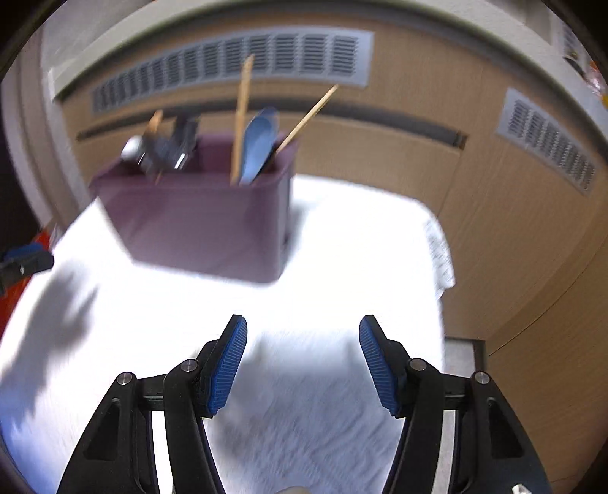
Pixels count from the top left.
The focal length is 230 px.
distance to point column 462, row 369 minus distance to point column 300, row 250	0.359m
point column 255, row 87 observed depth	0.254m
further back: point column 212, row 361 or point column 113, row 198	point column 113, row 198
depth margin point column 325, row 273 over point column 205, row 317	0.037m
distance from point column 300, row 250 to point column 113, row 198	0.183m
